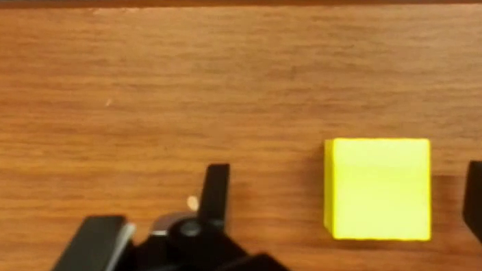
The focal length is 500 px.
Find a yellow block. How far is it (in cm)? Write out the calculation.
Location: (376, 168)
Endpoints: (324, 189), (430, 189)
Size in the image = 430 - 324 = 106 px
Physical size ~ 3.5 cm
Depth = focal length * physical size / size in the image = 500 * 3.5 / 106 = 16.5 cm
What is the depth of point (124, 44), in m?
0.20
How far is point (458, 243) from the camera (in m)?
0.19
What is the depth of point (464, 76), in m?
0.19
